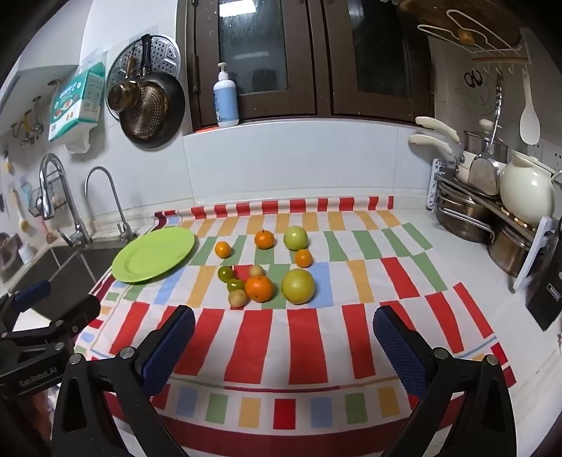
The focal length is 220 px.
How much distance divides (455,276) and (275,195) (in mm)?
479

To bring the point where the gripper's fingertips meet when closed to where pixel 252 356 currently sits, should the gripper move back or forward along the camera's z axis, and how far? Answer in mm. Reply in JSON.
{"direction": "forward", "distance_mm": 109}

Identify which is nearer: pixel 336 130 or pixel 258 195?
pixel 336 130

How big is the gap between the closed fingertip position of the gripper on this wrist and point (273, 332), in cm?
16.4

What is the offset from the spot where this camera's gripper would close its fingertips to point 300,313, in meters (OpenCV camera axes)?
(0.021, 0.064, 0.166)

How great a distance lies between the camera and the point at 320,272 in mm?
369

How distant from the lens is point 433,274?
0.32 meters

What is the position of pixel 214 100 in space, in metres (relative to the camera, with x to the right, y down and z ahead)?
(-0.201, -0.406, 0.501)

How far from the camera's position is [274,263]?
0.40 meters

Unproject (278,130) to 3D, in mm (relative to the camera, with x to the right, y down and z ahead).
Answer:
(-16, -282, 496)

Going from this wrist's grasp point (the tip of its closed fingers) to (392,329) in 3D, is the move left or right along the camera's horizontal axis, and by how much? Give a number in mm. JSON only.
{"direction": "right", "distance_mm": 47}

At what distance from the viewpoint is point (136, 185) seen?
56.2cm

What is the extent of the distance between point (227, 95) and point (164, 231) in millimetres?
394

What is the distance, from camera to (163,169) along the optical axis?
1.777ft

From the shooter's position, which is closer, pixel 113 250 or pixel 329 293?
pixel 329 293

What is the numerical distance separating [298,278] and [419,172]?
524mm

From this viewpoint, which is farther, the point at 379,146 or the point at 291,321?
the point at 379,146

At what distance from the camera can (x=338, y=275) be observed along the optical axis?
0.36 meters

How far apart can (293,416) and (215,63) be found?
76.7cm

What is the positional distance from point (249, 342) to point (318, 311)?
0.10m

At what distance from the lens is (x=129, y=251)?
44.6 centimetres

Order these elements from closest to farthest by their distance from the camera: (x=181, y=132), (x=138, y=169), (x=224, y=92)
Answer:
(x=224, y=92), (x=181, y=132), (x=138, y=169)

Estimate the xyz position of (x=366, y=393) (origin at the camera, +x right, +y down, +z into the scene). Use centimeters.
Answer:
(9.0, 16.5, 18.2)

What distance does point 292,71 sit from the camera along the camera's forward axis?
46.0 cm

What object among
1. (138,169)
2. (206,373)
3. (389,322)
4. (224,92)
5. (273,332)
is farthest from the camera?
(138,169)

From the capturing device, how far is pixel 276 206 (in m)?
0.58

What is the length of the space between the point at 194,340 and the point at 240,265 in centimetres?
17.5
